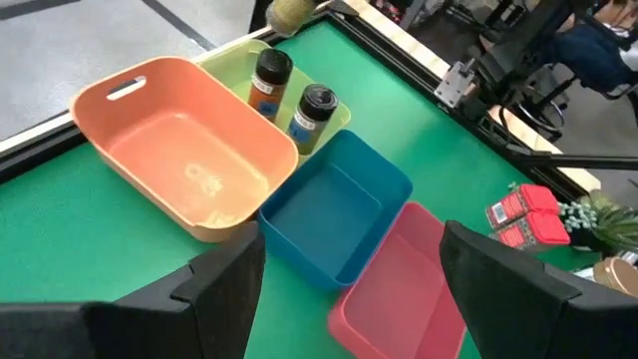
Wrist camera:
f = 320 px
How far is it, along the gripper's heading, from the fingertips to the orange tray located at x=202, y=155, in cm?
Approx. 30.3 centimetres.
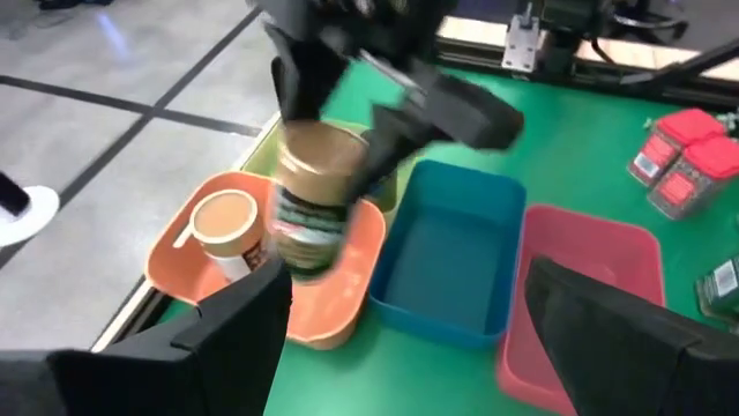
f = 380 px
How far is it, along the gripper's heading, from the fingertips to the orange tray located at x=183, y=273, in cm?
Approx. 24.1 centimetres.
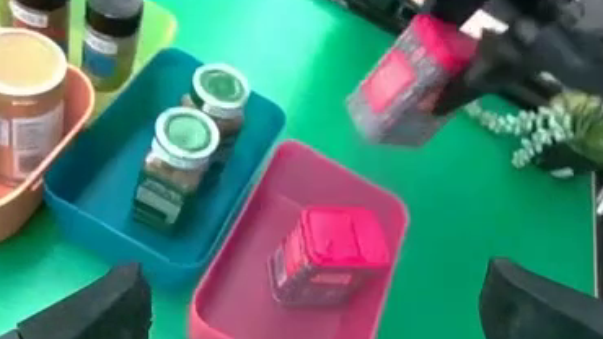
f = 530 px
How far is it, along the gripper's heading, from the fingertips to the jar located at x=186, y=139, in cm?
Approx. 25.7 centimetres.
